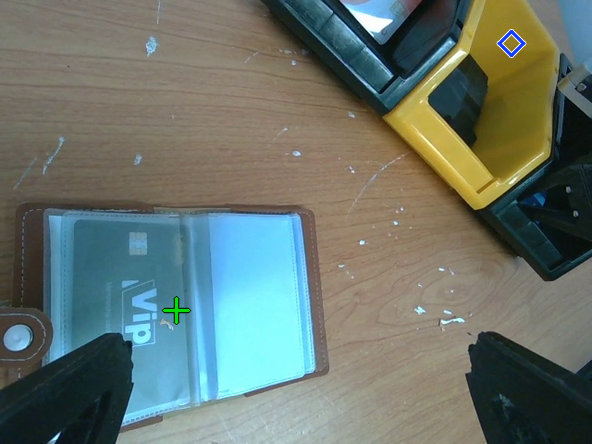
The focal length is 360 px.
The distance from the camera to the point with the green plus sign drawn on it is 176 millimetres.
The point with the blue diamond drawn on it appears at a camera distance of 344 millimetres.
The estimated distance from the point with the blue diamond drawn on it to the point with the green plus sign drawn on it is 383 millimetres.
